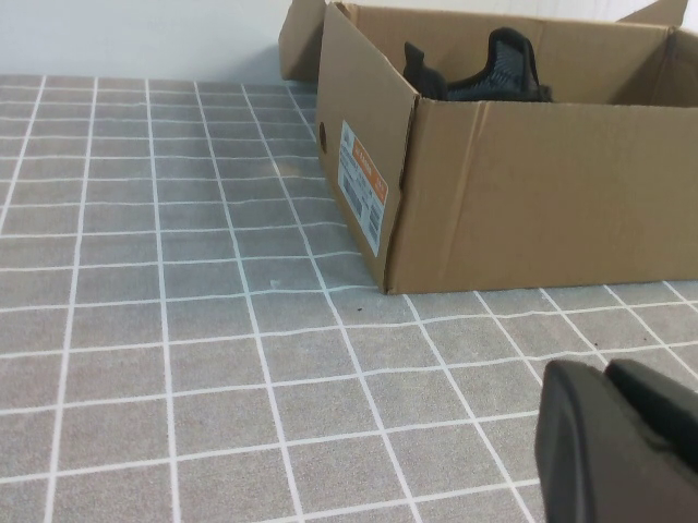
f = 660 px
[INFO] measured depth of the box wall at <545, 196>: 39.3 cm
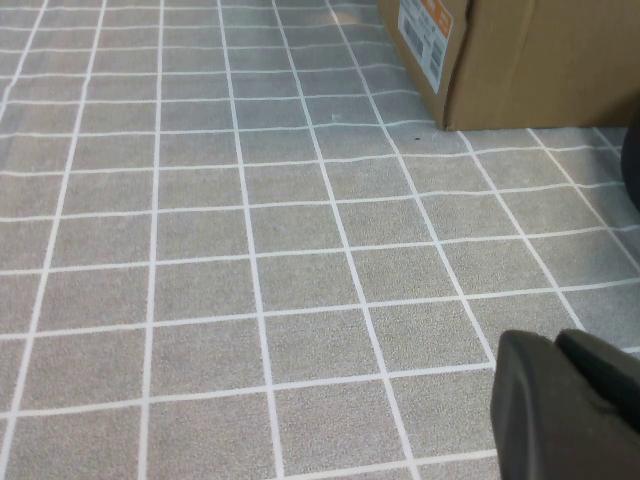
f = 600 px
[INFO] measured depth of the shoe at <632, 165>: 35.7 cm
